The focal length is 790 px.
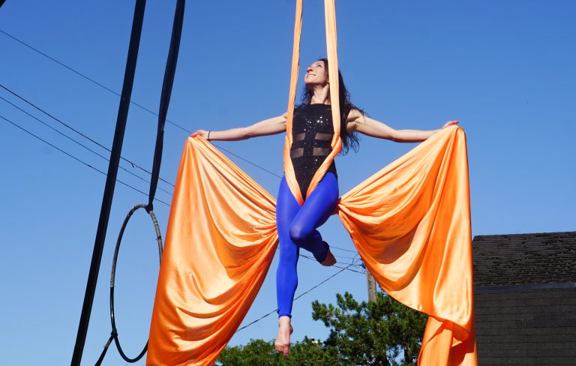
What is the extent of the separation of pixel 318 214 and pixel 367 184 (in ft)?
1.67

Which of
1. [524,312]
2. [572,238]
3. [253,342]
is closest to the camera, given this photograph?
[524,312]

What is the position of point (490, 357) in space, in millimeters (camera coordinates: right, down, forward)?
(2771, 2390, 10797)

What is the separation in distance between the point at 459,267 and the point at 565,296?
22.3ft

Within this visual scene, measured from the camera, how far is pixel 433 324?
15.5ft

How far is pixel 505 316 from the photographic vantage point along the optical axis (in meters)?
11.1

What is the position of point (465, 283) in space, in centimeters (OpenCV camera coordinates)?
(106, 60, 470)

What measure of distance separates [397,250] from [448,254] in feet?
1.09

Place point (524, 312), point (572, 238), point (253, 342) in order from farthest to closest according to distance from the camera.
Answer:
point (253, 342) → point (572, 238) → point (524, 312)

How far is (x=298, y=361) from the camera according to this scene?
12.1m

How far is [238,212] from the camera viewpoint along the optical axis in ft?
17.4

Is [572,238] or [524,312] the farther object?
[572,238]

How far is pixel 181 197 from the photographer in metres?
5.38

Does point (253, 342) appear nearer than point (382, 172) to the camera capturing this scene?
No

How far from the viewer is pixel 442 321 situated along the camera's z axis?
4684 millimetres

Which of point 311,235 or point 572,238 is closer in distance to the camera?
point 311,235

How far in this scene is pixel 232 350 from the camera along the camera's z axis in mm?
30516

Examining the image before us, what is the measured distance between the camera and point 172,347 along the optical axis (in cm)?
511

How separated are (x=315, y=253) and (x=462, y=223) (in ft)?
3.05

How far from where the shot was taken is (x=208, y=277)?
523 cm

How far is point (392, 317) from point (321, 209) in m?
7.37

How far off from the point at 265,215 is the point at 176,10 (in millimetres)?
1749

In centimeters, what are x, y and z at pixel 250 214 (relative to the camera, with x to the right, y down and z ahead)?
(-25, 21, 530)
